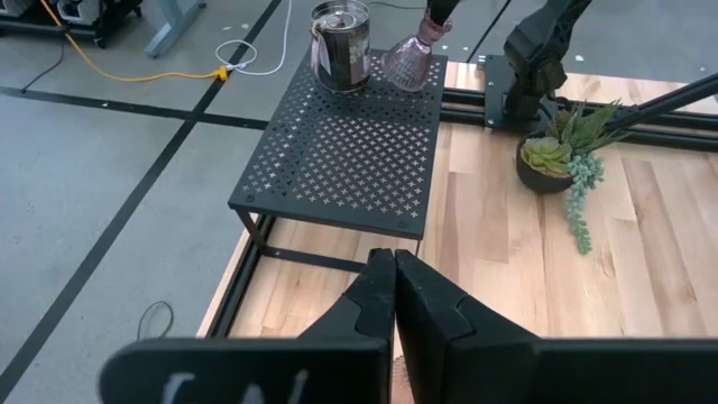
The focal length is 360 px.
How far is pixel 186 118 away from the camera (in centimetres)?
195.9

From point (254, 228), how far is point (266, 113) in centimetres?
162.5

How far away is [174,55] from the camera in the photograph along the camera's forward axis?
91.02 inches

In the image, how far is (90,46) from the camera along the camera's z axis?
2.40 metres

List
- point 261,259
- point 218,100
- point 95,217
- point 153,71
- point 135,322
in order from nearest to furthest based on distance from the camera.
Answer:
point 261,259 < point 135,322 < point 95,217 < point 218,100 < point 153,71

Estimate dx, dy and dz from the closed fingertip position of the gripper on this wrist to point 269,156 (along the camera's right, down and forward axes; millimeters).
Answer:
(-122, -78, 330)

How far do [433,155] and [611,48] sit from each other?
2.48m

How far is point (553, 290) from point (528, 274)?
0.114 feet

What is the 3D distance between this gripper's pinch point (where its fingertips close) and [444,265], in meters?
0.41

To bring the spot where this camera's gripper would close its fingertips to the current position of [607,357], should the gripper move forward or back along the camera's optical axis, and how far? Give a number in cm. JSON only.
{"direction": "back", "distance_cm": 7.4}

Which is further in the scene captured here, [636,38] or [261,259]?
[636,38]

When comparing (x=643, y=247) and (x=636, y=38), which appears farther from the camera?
(x=636, y=38)

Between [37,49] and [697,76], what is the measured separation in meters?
4.07

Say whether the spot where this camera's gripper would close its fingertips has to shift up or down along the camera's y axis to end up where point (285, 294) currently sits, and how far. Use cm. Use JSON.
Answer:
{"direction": "down", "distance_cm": 9.9}

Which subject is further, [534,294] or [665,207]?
[665,207]

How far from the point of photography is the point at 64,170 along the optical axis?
1771 mm

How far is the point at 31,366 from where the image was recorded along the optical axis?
49.17 inches

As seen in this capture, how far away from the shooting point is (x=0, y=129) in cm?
194.7

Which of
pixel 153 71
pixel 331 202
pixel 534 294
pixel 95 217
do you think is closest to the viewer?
pixel 331 202

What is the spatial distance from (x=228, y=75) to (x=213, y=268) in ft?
4.20

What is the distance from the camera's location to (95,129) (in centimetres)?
193.0

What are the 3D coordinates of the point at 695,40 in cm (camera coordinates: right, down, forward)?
(206.4, -101.8, 223.3)

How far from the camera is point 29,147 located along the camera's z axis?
1.86m

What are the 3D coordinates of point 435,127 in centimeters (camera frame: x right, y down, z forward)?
(9.3, -9.8, 45.7)

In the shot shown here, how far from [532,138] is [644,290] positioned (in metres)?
0.25

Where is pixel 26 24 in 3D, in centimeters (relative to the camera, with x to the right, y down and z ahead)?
(-217.3, -117.2, 233.5)

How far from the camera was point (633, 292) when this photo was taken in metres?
0.47
